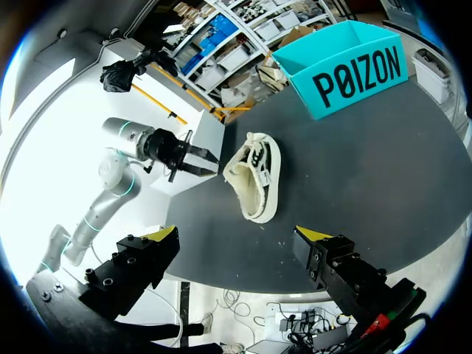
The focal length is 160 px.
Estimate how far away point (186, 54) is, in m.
1.980
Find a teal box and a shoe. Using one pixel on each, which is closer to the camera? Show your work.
Teal box: pixel (338, 66), depth: about 23.4 cm
Shoe: pixel (256, 198), depth: about 35.8 cm
Comparison: 23.4 < 35.8
Closer to the camera: teal box
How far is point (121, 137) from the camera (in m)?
0.315
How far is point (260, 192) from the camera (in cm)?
32.7
